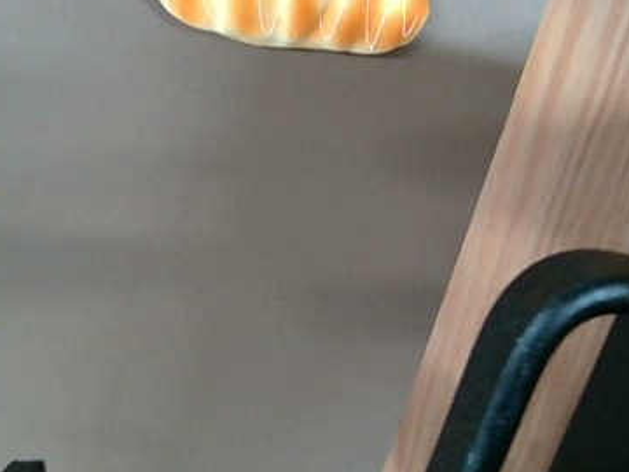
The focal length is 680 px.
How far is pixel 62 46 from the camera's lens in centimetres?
32.9

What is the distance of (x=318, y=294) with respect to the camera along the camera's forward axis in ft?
1.291

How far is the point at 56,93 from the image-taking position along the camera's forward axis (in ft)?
1.103

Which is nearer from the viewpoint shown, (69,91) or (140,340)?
(69,91)

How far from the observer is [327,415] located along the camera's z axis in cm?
42.2

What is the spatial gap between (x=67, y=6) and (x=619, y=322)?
29.0 cm

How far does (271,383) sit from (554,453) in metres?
0.270

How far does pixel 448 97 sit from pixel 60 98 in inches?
7.99

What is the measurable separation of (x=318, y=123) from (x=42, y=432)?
24.4cm

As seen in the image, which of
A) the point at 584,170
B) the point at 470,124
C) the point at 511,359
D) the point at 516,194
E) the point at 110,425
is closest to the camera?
the point at 511,359

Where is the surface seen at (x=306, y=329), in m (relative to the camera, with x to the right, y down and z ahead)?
(-0.005, 0.055, 0.400)

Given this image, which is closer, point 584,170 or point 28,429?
point 584,170

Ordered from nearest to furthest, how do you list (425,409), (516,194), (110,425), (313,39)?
(516,194) → (425,409) → (313,39) → (110,425)

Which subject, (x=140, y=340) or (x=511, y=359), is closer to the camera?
(x=511, y=359)

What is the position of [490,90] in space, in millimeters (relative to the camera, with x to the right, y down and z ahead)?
(95, -79, 368)

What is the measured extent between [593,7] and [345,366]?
284mm

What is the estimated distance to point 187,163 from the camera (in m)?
0.358

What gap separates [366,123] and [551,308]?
0.264m

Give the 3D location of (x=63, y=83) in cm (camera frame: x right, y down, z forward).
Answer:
(-12.6, -7.7, 33.5)

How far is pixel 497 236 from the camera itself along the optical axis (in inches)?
7.44

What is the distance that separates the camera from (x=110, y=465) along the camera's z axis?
41.2 cm

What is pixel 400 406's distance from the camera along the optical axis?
16.82 inches

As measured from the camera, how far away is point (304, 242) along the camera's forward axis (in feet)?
1.252
